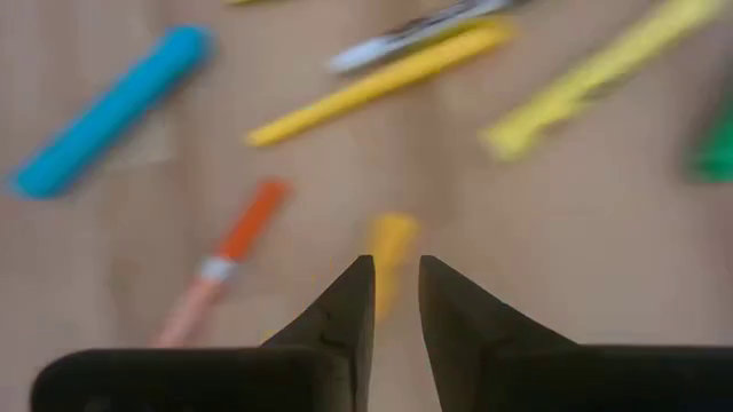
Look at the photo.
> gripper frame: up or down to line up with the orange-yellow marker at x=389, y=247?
down
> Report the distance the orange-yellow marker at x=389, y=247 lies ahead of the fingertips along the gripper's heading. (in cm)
6.0
